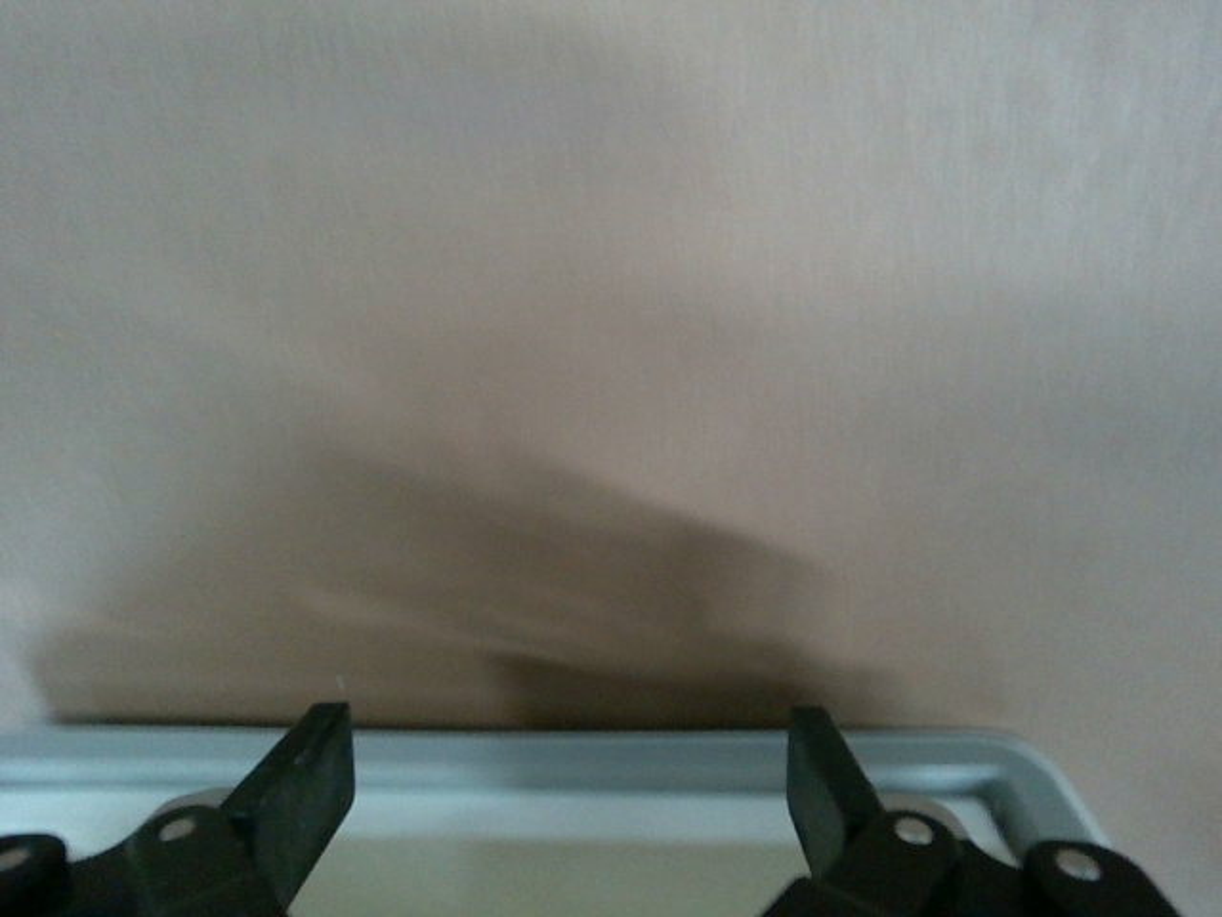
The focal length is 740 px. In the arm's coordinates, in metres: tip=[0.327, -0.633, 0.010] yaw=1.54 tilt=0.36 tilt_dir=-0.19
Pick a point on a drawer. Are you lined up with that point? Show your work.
Drawer: at (575, 761)
Spot straight below the gripper: (579, 684)
Gap right in the image ~ 0.000 m
Gap up in the image ~ -0.017 m
Image right, in the arm's axes = (cos(yaw), sin(yaw)) = (cos(1.54), sin(1.54)) = (0.031, 1.000)
Image up, in the arm's axes = (-sin(yaw), cos(yaw)) = (-1.000, 0.031)
Move = gap right * image right + gap up * image up = 0.000 * (0.031, 1.000) + (-0.017) * (-1.000, 0.031) = (0.017, -0.001) m
Goal = tip + move = (0.327, -0.633) + (0.017, -0.001) = (0.344, -0.634) m
Distance to move = sqrt(0.017**2 + (-0.001)**2) = 0.017 m
Lined up (within 0.02 m)? 0.017 < 0.02, so yes
